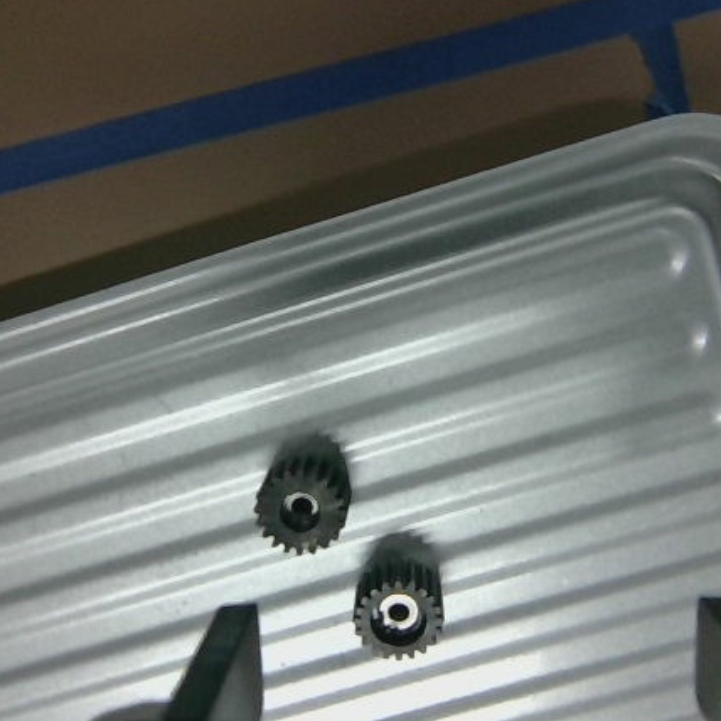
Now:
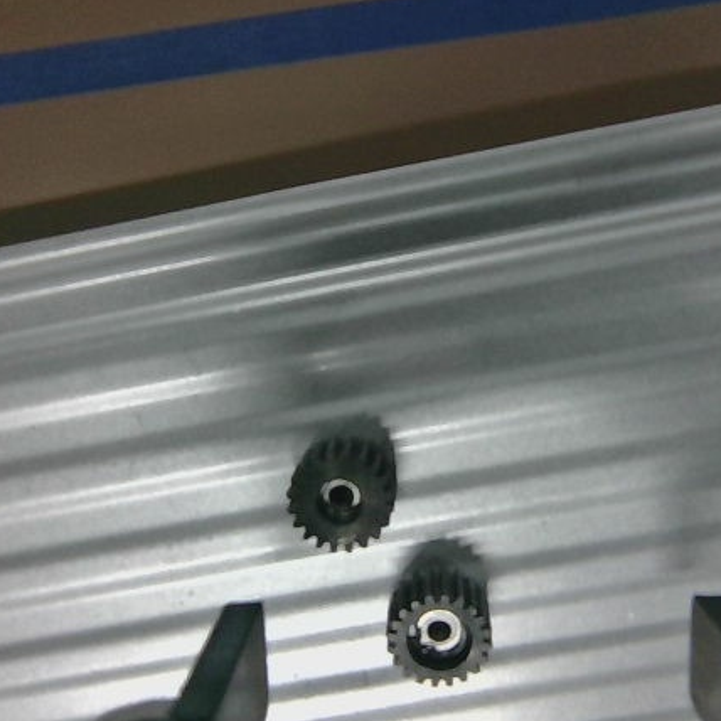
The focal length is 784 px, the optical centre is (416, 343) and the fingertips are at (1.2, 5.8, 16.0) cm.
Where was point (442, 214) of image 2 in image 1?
[364, 255]
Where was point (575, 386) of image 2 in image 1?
[493, 390]
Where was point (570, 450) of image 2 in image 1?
[496, 445]
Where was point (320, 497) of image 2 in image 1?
[284, 509]
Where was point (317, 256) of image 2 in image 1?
[261, 302]
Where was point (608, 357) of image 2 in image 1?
[519, 362]
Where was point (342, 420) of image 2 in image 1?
[298, 440]
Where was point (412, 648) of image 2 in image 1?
[376, 629]
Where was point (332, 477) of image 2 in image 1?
[293, 491]
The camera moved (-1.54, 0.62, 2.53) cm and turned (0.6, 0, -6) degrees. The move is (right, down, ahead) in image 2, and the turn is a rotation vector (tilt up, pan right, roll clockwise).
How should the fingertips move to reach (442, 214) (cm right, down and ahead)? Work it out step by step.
Same point in image 1: (364, 255)
Lens distortion: small
With the camera's turn undone = (364, 255) rotated by (-0.6, 0, 6) degrees = (373, 258)
Parallax in x = 373 − 442 = -69 px
Pixels from centre = 373 − 416 = -43 px
Depth = (focal length × move right − pixels from centre × move ahead) / parallax = (784 × (-1.54) − (-43) × 2.53) / (-69) = (-1207.36 − (-108.79)) / (-69) = -1098.57 / (-69) = 15.9 cm
Right of the camera = (x − centre x) × depth / focal length = (442 − 416) × 15.9 / 784 = 0.5 cm
Down from the camera = (y − centre y) × depth / focal length = (214 − 343) × 15.9 / 784 = -2.6 cm
From the fingertips = (right, down, depth) − fingertips = (0.5, -2.6, 15.9) − (1.2, 5.8, 16.0) = (-0.7, -8.4, -0.1) cm
Between the fingers? no
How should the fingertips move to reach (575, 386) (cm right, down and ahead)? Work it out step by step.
Same point in image 1: (493, 390)
Lens distortion: small
With the camera's turn undone = (493, 390) rotated by (-0.6, 0, 6) degrees = (487, 406)
Parallax in x = 487 − 575 = -88 px
Pixels from centre = 487 − 416 = 71 px
Depth = (focal length × move right − pixels from centre × move ahead) / parallax = (784 × (-1.54) − 71 × 2.53) / (-88) = (-1207.36 − 179.63) / (-88) = -1386.99 / (-88) = 15.8 cm
Right of the camera = (x − centre x) × depth / focal length = (575 − 416) × 15.8 / 784 = 3.2 cm
Down from the camera = (y − centre y) × depth / focal length = (386 − 343) × 15.8 / 784 = 0.9 cm
From the fingertips = (right, down, depth) − fingertips = (3.2, 0.9, 15.8) − (1.2, 5.8, 16.0) = (2.0, -4.9, -0.2) cm
Between the fingers? no
